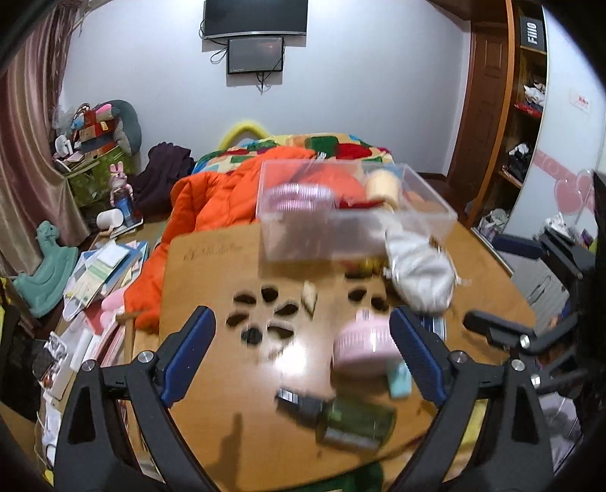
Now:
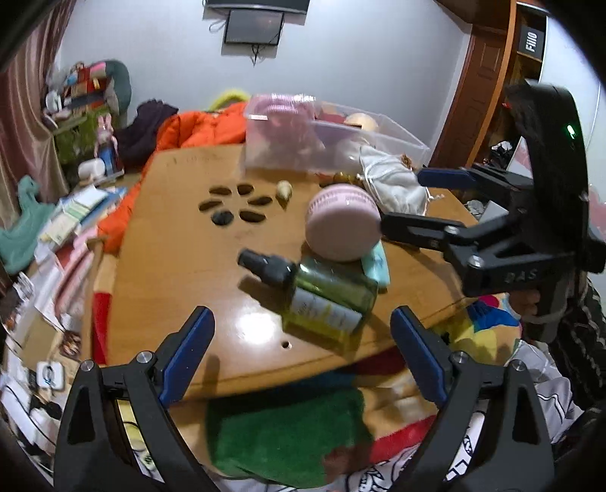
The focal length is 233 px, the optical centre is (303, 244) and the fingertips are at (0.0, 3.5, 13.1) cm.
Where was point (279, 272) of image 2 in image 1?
[312, 410]
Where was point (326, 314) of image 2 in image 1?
[353, 441]
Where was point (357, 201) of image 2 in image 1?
[381, 345]
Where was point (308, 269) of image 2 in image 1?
[337, 412]
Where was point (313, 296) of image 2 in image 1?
[342, 432]
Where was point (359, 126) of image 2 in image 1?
[382, 201]
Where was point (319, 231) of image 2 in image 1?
[347, 367]
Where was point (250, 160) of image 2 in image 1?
[270, 251]
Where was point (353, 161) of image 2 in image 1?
[378, 242]
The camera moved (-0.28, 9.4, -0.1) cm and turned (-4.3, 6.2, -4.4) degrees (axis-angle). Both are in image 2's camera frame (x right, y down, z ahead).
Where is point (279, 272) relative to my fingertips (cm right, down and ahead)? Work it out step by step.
Same point in image 1: (312, 410)
Lens distortion: too large to triangulate
Estimated depth ≈ 14.6 cm
Right of the camera = (x - centre x) × depth / focal length = (279 - 303) × 14.6 / 233 = -1.5 cm
Down from the camera = (y - centre y) × depth / focal length = (272 - 244) × 14.6 / 233 = 1.8 cm
Offset = (right, down, depth) - fingertips = (-1.5, 1.8, 14.6) - (0.0, 3.5, 13.1) = (-1.5, -1.7, 1.5) cm
Between the fingers? no
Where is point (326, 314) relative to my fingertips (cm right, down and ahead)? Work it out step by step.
Same point in image 1: (353, 441)
Lens distortion: too large to triangulate
Estimated depth ≈ 13.3 cm
Right of the camera = (x - centre x) × depth / focal length = (326 - 303) × 13.3 / 233 = 1.3 cm
Down from the camera = (y - centre y) × depth / focal length = (314 - 244) × 13.3 / 233 = 4.0 cm
Offset = (right, down, depth) - fingertips = (1.3, 4.0, 13.3) - (0.0, 3.5, 13.1) = (1.3, 0.5, 0.2) cm
Between the fingers? yes
